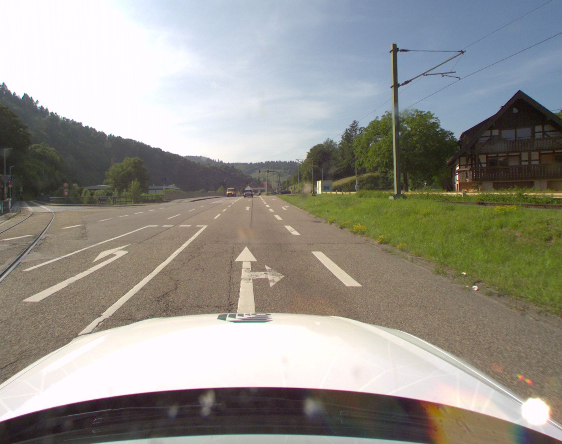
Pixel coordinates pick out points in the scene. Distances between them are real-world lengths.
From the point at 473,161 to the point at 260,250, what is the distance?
35913mm

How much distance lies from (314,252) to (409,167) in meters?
44.7

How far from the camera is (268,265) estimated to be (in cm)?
647

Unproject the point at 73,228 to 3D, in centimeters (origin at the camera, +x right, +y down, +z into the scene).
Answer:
(-809, 26, 1178)

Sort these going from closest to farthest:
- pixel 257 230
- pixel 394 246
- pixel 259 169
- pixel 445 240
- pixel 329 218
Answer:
pixel 445 240
pixel 394 246
pixel 257 230
pixel 329 218
pixel 259 169

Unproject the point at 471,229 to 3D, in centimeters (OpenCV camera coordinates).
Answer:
(445, 12, 850)

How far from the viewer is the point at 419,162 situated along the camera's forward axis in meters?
46.5

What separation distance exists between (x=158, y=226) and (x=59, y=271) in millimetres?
7369

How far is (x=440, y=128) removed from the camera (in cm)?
4663

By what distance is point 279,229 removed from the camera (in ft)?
39.9

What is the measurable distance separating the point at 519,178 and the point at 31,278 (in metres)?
35.5

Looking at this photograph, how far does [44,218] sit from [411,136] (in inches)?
1700

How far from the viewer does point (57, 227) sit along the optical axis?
11.8 m

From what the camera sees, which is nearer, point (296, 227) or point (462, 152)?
point (296, 227)

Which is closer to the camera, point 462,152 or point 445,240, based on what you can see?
point 445,240

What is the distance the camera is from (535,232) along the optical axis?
7.42 meters

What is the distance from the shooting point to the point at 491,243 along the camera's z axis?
7.29 meters

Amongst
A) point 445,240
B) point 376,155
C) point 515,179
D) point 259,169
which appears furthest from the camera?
point 259,169

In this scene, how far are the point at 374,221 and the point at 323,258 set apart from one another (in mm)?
5397

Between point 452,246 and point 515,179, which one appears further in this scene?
point 515,179

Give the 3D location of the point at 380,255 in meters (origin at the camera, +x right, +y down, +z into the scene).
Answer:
(2.16, 0.70, 7.79)

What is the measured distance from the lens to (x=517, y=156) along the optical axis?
33.7 meters

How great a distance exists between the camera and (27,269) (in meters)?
5.37
